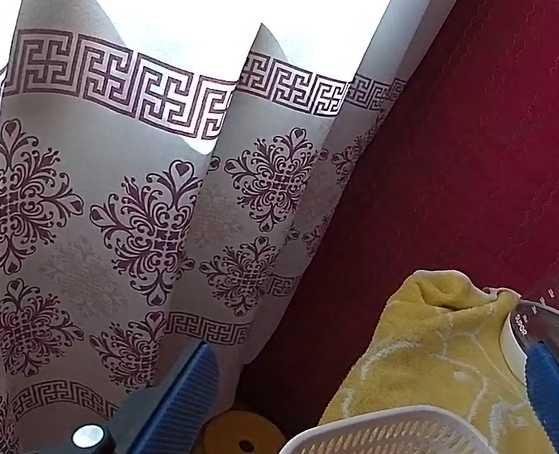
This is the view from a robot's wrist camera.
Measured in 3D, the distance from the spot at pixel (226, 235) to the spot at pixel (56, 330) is 0.26 meters.
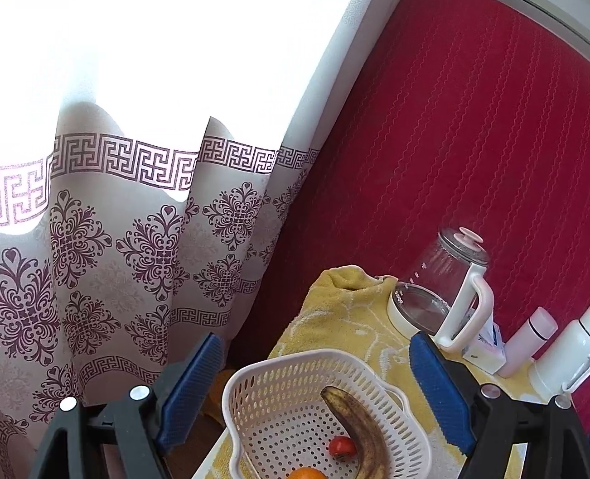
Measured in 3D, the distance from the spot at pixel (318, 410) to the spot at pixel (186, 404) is 0.24 meters.
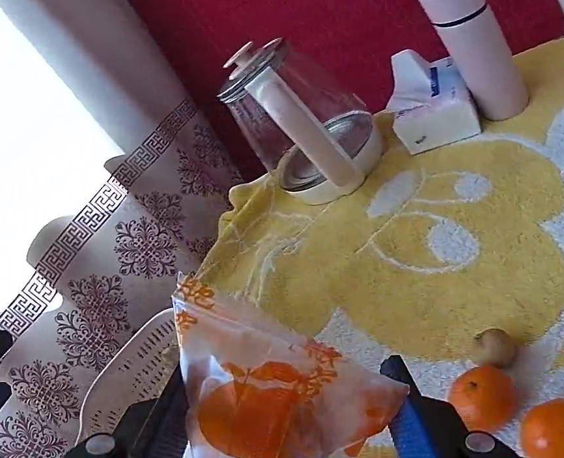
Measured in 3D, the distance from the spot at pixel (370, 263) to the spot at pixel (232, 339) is 0.27 meters.
